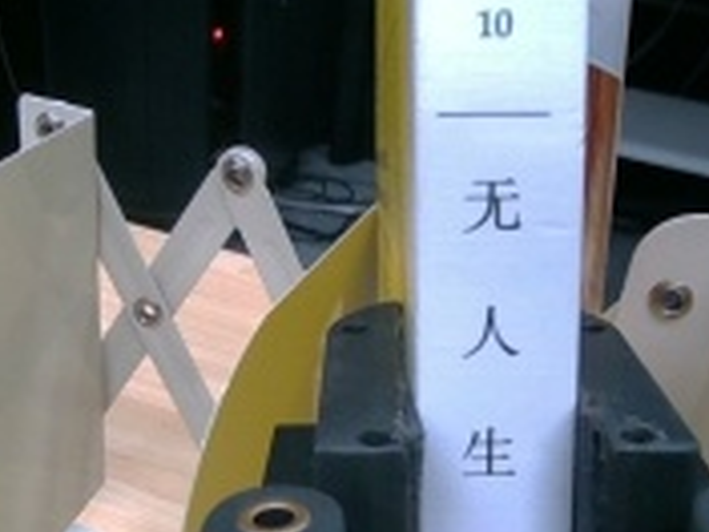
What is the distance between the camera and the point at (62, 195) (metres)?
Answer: 0.233 metres or so.
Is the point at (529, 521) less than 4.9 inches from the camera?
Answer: Yes
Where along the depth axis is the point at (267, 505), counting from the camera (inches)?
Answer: Close to 2.7 inches.
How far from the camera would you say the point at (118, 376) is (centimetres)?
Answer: I'd say 28.4 centimetres.
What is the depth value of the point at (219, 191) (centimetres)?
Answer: I'd estimate 24.1 centimetres.
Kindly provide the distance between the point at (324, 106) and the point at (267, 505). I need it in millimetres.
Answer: Looks like 1936 millimetres.
